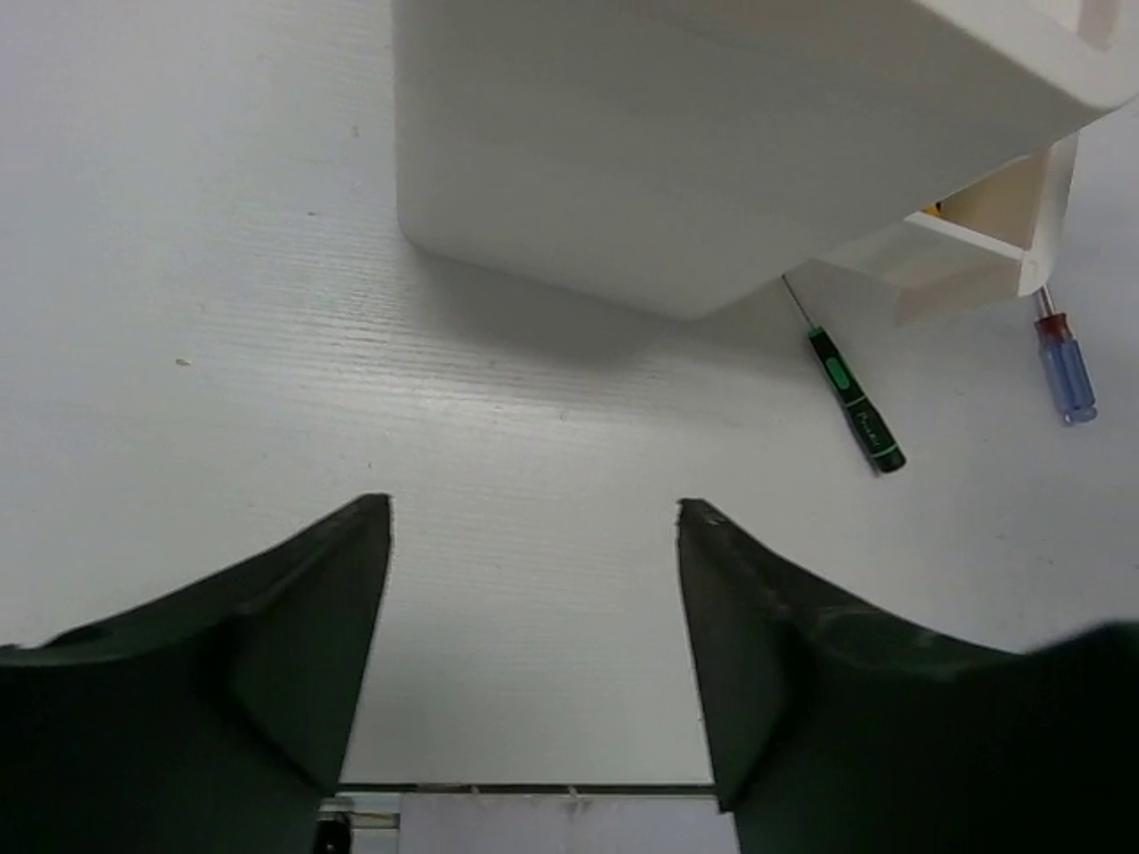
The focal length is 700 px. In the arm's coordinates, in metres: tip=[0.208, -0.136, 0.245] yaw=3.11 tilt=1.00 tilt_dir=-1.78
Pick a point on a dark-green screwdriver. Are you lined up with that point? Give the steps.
Dark-green screwdriver: at (864, 417)
Spot straight below the gripper: (433, 501)
Offset right in the picture ≈ 0.255 m
Offset up in the picture ≈ 0.052 m
Picture right, in the arm's axes = (cos(yaw), sin(yaw)) = (cos(3.11), sin(3.11)) = (-1.000, 0.032)
Picture up, in the arm's axes = (-sin(yaw), cos(yaw)) = (-0.032, -1.000)
Move = offset right * picture right + offset up * picture up = 0.255 * (-1.000, 0.032) + 0.052 * (-0.032, -1.000) = (-0.257, -0.044) m
Goal = tip + move = (0.208, -0.136) + (-0.257, -0.044) = (-0.049, -0.180) m
Length of the move = sqrt((-0.257)^2 + (-0.044)^2) = 0.261 m
Lined up (within 0.02 m)? 0.261 >= 0.02, so no
